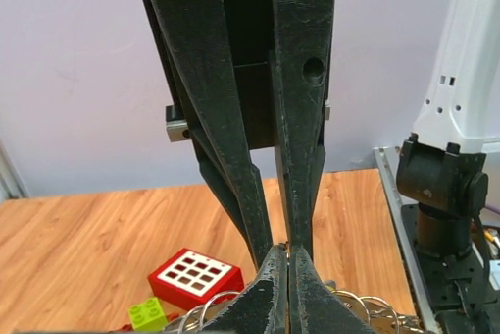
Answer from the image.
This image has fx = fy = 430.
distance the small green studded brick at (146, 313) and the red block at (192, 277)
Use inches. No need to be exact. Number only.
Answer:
3
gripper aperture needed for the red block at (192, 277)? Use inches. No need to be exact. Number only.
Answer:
4
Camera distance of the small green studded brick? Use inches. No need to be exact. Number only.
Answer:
17
